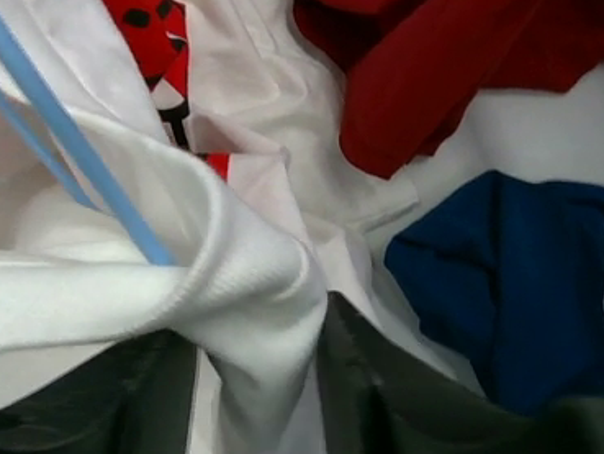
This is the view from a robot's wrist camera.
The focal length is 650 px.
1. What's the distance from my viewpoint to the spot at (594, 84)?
That's 48.4 cm.
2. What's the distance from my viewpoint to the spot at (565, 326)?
That's 41.0 cm.
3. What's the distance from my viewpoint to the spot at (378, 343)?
That's 10.9 cm.
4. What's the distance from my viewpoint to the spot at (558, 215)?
That's 42.4 cm.
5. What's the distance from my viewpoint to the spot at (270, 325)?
That's 12.4 cm.
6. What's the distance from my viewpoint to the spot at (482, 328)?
That's 39.9 cm.
